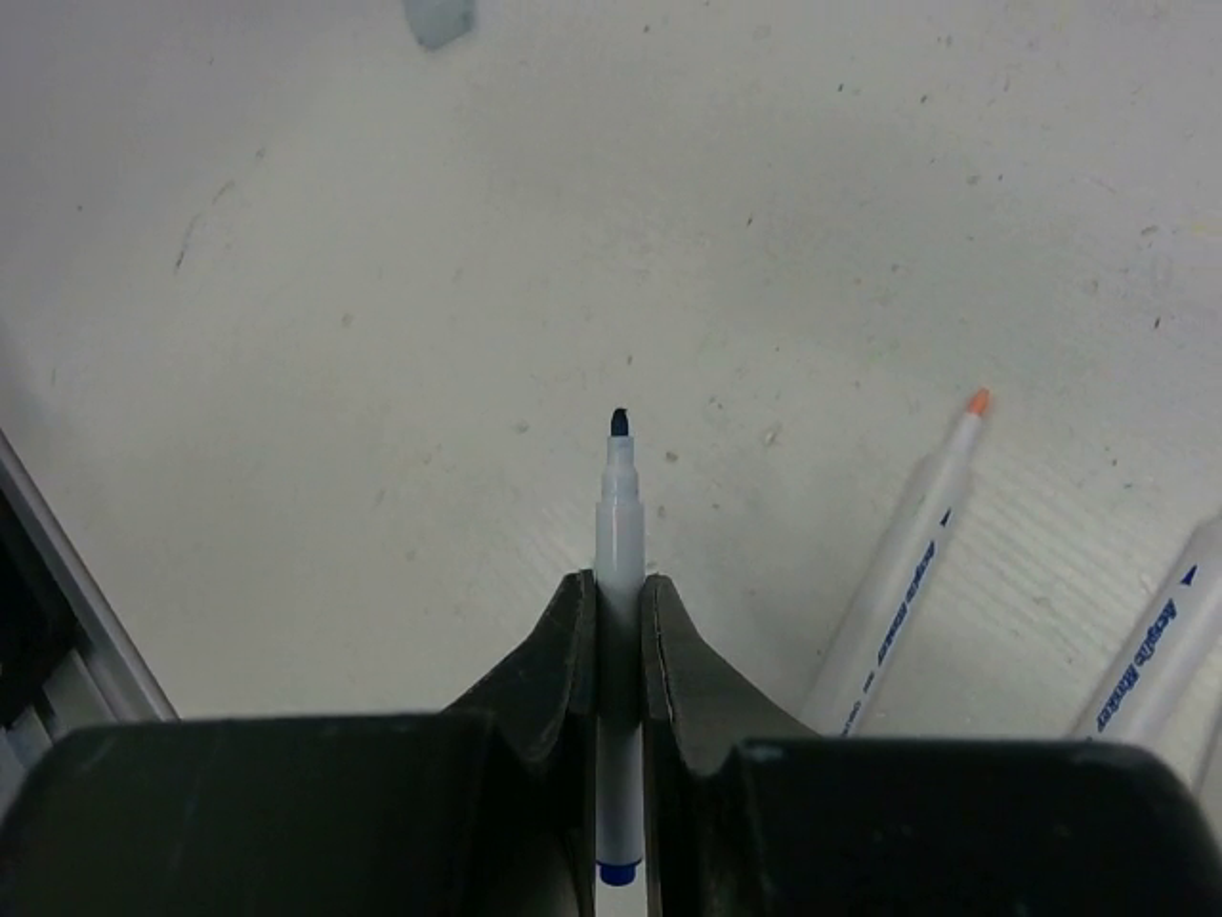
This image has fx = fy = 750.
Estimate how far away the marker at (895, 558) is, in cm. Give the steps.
Actual size ≈ 1.5 cm
Edges: (876, 549), (931, 575)
Size in the image = √((931 − 876)² + (575 − 549)²) = 61 px
Distance = focal length × actual size / size in the image = 750 × 1.5 / 61 = 18.4 cm
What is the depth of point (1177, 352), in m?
0.178
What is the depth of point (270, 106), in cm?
30.3
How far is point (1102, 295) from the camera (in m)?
0.186
